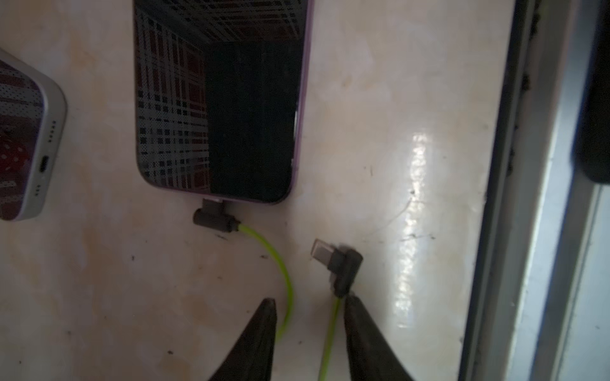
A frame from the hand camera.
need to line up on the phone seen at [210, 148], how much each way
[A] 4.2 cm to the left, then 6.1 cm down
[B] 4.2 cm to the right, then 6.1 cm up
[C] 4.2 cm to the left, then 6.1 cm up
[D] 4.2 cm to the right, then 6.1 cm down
[C] 4.2 cm to the left, then 6.1 cm up
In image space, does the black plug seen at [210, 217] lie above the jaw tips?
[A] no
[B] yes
[B] yes
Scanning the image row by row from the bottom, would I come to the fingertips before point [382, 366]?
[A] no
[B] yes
[A] no
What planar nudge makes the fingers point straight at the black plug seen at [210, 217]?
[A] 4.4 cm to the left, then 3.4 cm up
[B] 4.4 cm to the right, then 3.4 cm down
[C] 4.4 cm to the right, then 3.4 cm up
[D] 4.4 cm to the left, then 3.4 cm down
[A] 4.4 cm to the left, then 3.4 cm up
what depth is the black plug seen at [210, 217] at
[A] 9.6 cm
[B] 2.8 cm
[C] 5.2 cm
[A] 9.6 cm
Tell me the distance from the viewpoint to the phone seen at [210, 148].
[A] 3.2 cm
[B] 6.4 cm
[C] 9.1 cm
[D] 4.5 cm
[C] 9.1 cm
